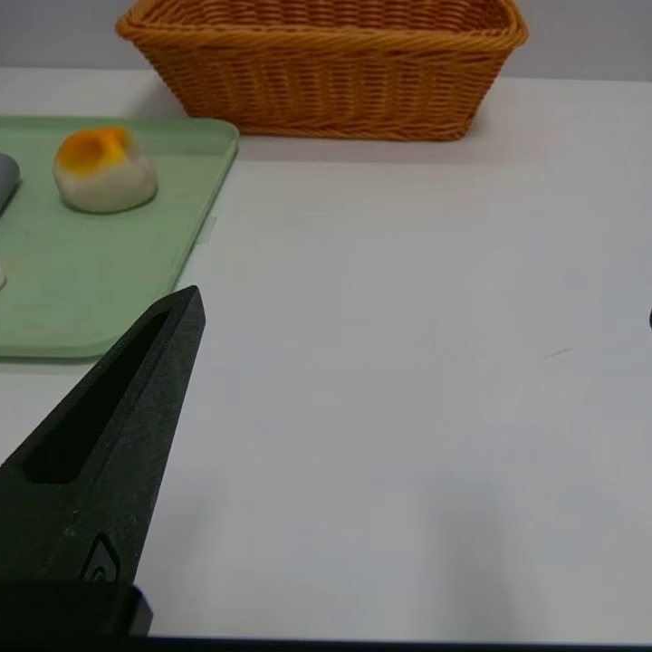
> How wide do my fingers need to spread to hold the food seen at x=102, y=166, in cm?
About 5.9 cm.
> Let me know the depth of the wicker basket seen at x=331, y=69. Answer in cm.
About 41.7 cm.
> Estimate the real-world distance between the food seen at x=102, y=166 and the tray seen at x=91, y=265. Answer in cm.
About 6.7 cm.
